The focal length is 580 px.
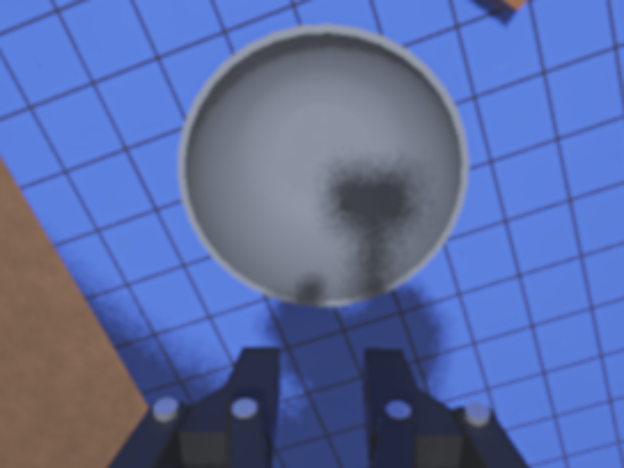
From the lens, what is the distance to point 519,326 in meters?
0.337

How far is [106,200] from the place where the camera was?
12.22 inches

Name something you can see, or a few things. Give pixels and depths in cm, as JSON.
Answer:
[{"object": "bowl", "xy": [322, 166], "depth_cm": 29.8}]

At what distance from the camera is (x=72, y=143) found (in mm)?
299

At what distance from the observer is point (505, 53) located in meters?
0.281

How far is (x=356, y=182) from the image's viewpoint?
0.301m

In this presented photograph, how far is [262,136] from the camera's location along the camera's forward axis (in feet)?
0.957
